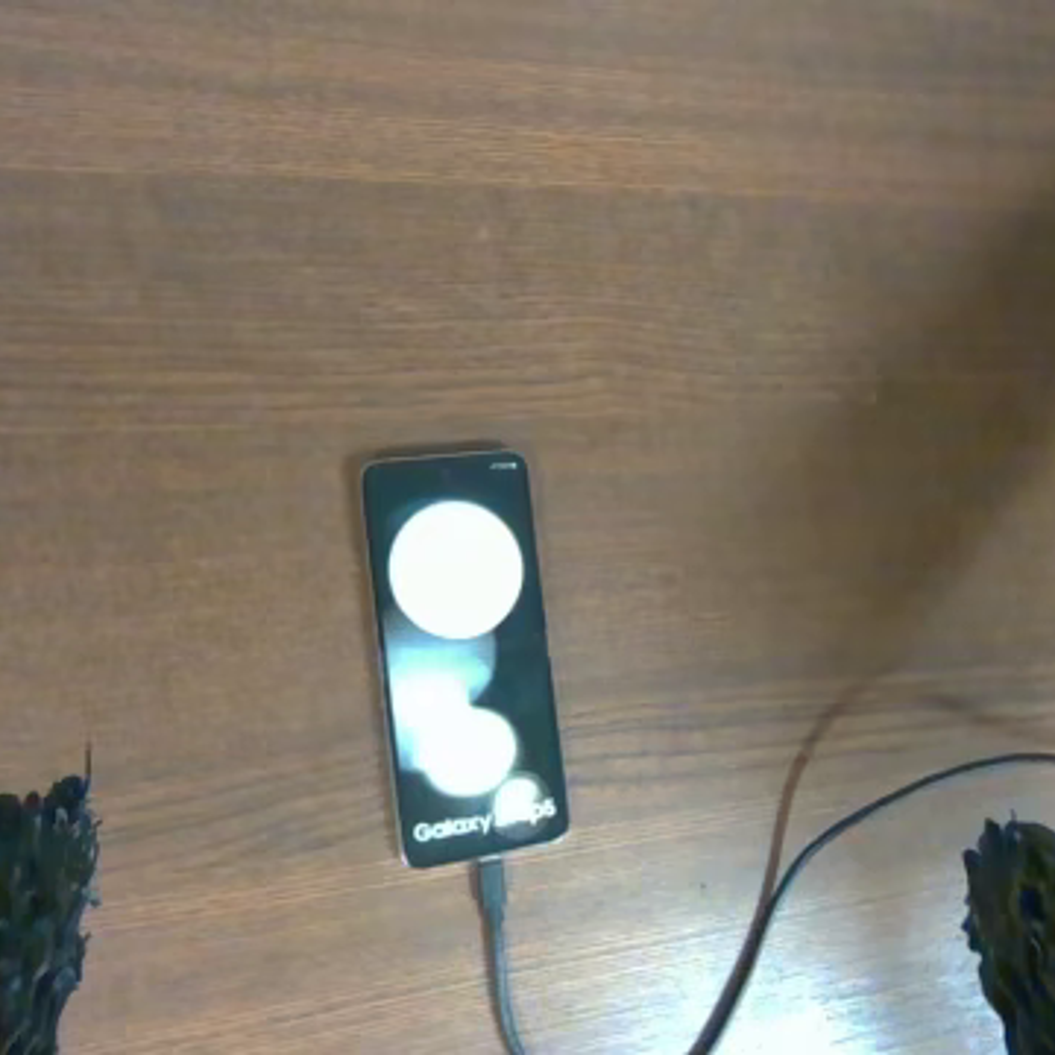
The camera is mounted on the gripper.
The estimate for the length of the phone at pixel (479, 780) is 16.6 centimetres.
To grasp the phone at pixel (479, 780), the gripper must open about 6.9 centimetres.
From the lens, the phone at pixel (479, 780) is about 39.0 centimetres away.
